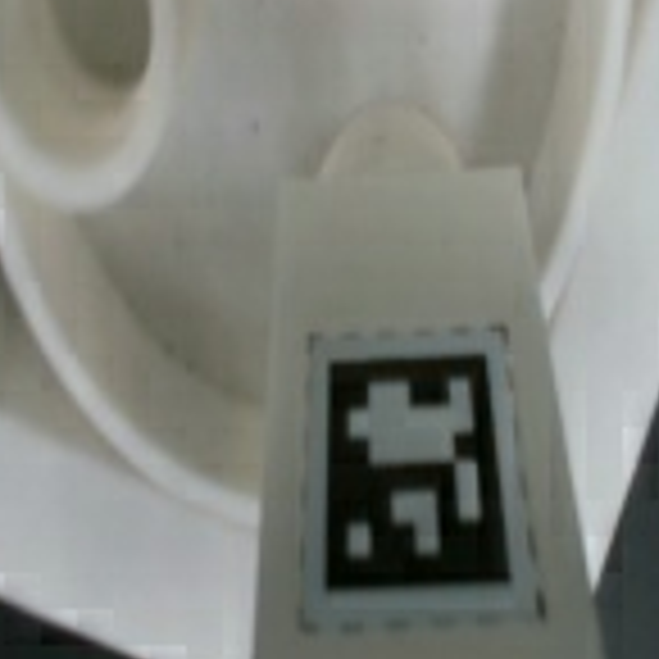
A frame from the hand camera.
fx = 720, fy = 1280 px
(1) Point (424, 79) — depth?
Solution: approximately 0.130 m
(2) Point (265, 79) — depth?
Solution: approximately 0.131 m
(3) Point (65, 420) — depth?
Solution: approximately 0.129 m
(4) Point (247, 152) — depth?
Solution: approximately 0.134 m
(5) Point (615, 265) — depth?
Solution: approximately 0.115 m
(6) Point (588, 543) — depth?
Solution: approximately 0.126 m
